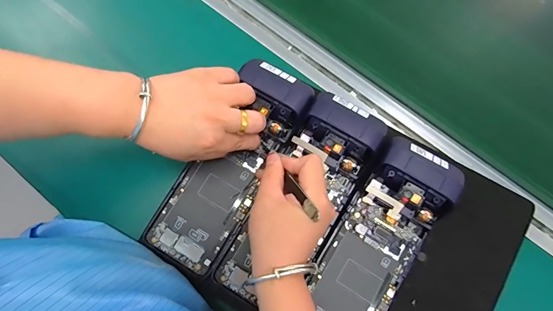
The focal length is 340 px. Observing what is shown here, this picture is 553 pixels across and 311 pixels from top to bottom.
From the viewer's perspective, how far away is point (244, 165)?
0.36 m

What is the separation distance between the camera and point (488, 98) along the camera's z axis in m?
0.42

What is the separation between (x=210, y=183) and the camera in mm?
359

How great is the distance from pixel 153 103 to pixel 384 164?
0.22 metres

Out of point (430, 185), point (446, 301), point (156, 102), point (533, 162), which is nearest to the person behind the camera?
point (156, 102)

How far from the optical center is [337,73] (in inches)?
16.58

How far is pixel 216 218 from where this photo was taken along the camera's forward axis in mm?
351

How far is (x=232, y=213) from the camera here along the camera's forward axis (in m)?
0.35

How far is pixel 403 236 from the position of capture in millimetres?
343

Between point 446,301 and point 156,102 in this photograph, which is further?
point 446,301

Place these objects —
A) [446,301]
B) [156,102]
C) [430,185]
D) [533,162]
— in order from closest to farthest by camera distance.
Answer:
[156,102] < [430,185] < [446,301] < [533,162]

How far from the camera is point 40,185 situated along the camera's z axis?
1.232ft

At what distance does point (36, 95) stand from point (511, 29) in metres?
0.53

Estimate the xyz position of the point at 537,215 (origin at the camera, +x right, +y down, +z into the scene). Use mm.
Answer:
(282, 65, 362)

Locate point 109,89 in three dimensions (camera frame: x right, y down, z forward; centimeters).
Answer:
(-13.2, -5.2, 26.4)

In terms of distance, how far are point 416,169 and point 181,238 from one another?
243 millimetres

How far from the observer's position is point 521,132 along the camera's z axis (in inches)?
16.06

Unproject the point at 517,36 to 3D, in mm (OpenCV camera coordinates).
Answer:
(310, -153, 432)

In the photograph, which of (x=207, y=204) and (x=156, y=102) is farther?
(x=207, y=204)

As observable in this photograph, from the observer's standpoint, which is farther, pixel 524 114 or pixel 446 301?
pixel 524 114

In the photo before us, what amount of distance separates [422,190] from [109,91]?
0.939 feet

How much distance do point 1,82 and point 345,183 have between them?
1.003 ft

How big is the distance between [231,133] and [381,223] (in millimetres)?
179
